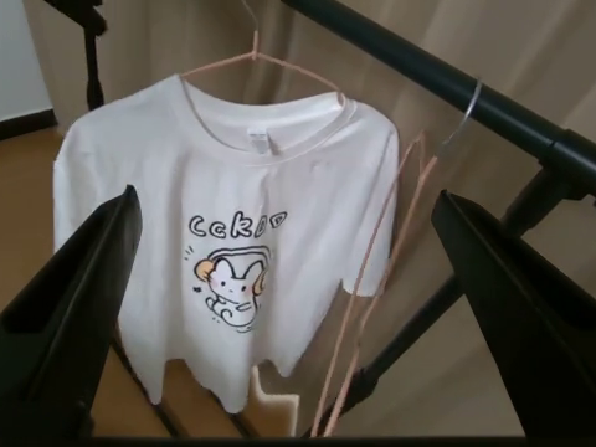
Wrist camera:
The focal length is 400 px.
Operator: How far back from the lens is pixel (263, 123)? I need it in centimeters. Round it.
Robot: 51 centimeters
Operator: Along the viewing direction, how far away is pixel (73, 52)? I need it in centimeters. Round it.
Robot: 132 centimeters
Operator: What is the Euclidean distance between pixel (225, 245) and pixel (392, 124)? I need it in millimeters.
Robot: 302 millimeters
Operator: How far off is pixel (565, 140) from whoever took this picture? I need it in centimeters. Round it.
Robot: 27 centimeters
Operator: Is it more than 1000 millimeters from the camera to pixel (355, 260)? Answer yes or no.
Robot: no
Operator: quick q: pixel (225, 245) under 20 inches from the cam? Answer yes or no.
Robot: no
